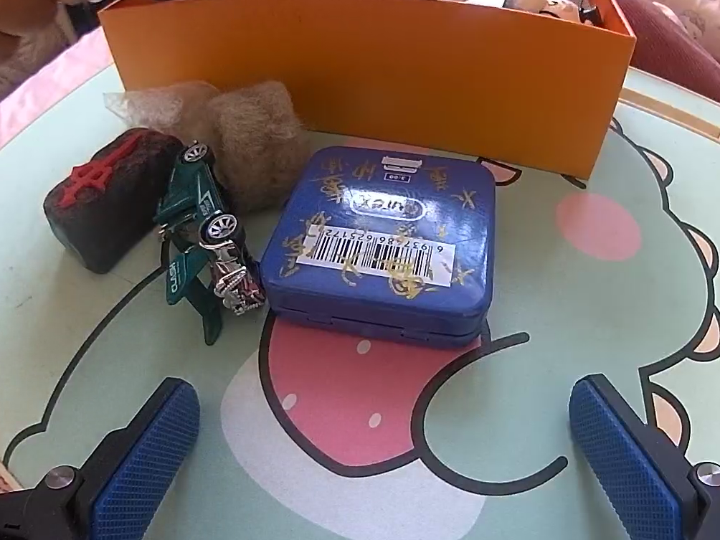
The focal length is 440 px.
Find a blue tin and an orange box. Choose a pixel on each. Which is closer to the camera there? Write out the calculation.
Blue tin: at (381, 247), depth ≈ 12.1 cm
Orange box: at (508, 85), depth ≈ 14.2 cm
Compare the depths: 12.1 < 14.2
Closer to the camera: blue tin
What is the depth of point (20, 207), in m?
0.17
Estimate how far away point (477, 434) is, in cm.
10.7
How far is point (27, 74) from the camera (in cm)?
125.4
